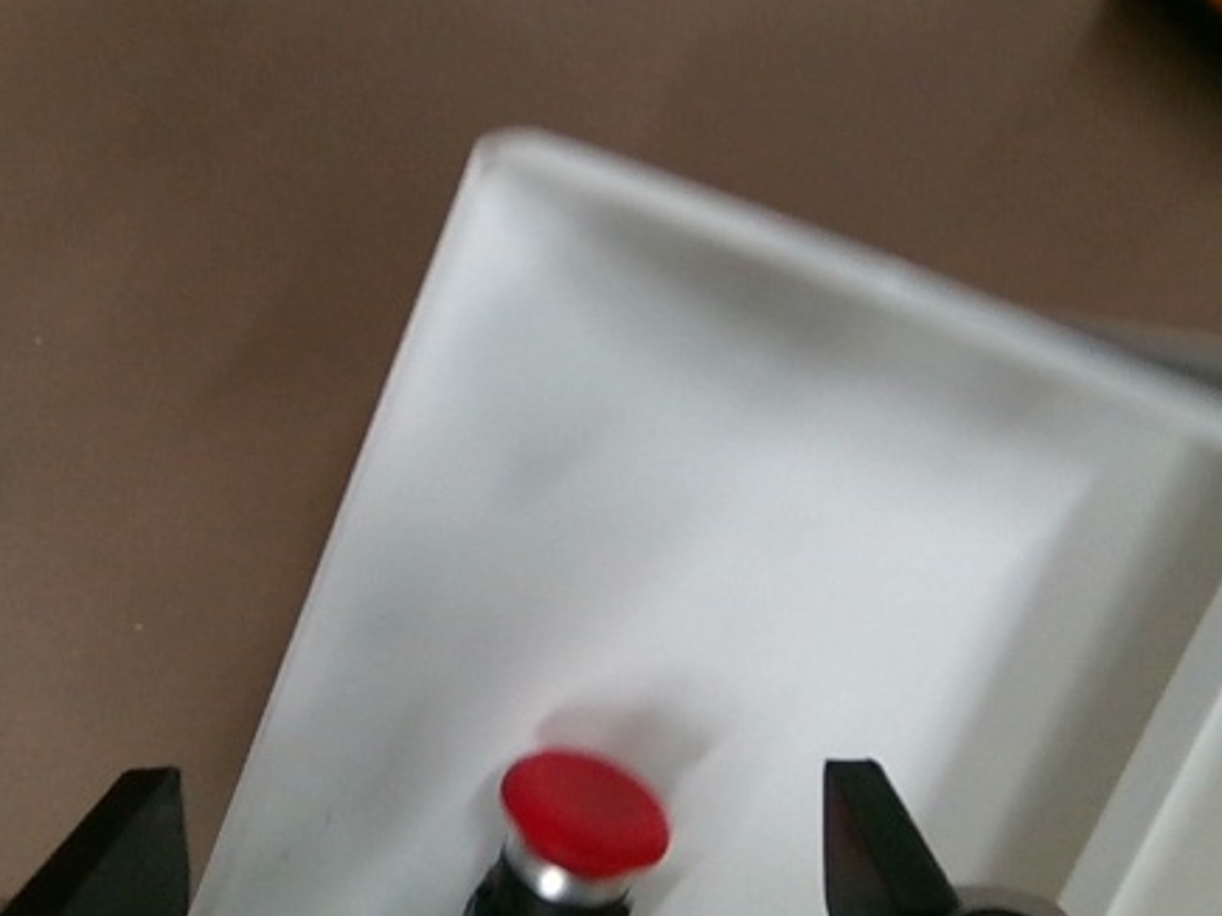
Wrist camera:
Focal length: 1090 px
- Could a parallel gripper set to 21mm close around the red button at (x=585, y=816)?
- No.
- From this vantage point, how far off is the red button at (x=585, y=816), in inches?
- About 11in.
